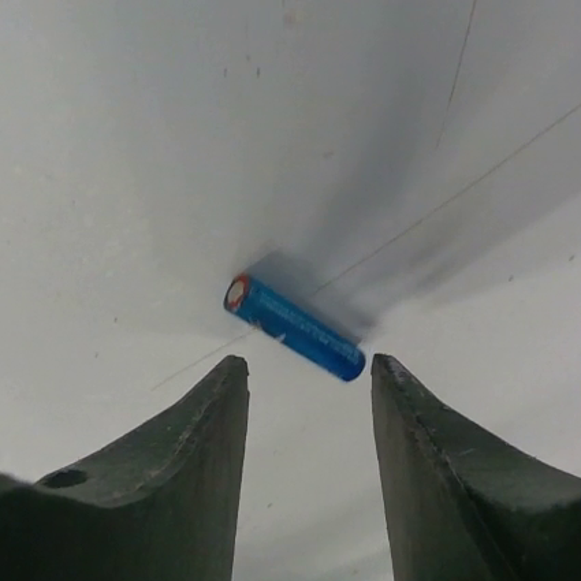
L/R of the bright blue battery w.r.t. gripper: left
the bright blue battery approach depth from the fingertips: 0.9 centimetres
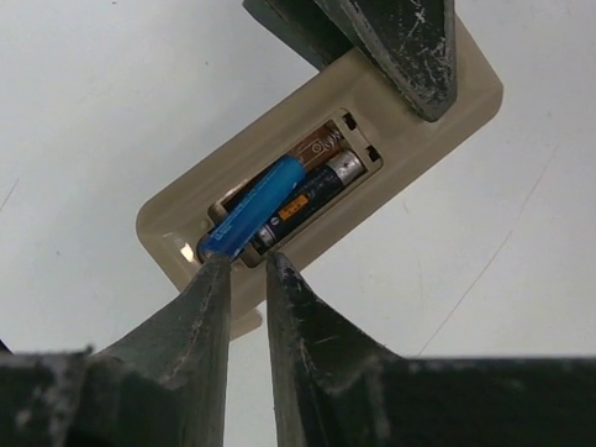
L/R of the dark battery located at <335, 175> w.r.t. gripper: right
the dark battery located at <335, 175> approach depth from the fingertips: 3.1 centimetres
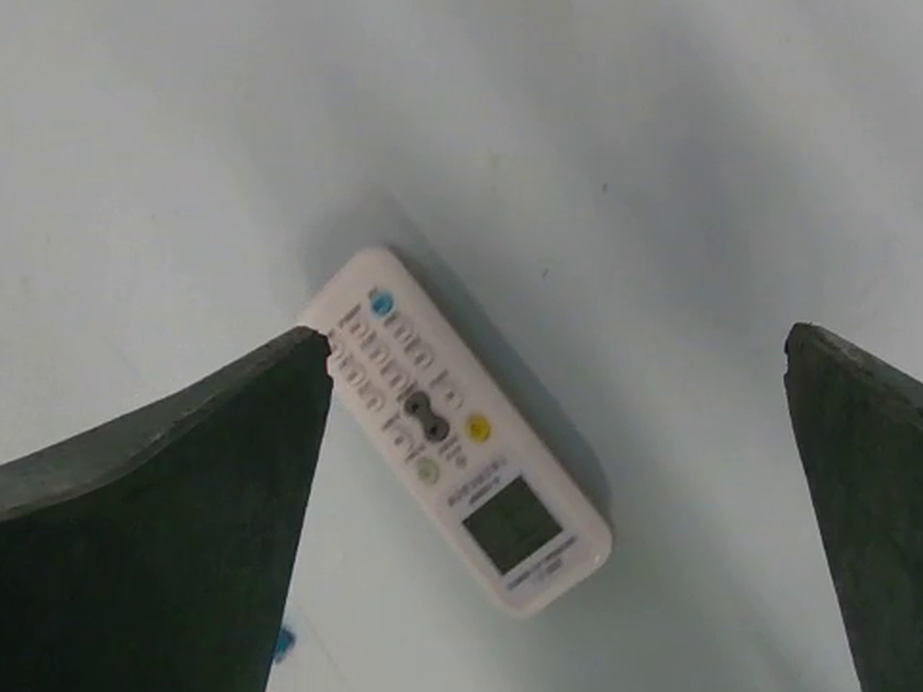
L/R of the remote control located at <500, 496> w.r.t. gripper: left
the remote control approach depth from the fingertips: 2.6 centimetres
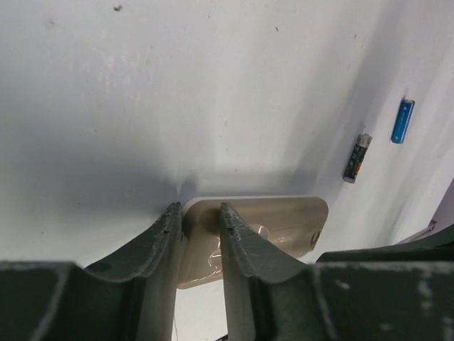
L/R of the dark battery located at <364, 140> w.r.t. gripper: right
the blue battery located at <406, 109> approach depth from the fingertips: 14.6 centimetres
